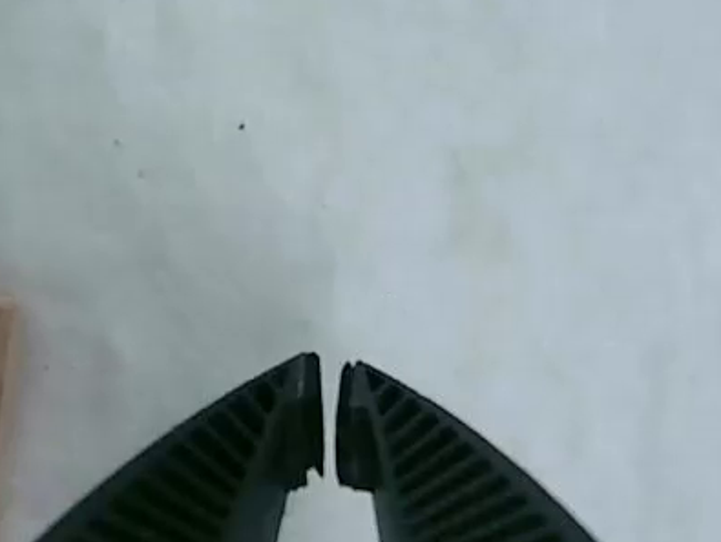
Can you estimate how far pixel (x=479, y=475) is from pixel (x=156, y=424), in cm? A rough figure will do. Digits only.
7
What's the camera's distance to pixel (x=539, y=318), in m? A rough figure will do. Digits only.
0.14
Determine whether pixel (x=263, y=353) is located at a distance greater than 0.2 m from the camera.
no
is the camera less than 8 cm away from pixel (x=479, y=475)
no
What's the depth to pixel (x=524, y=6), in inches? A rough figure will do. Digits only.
5
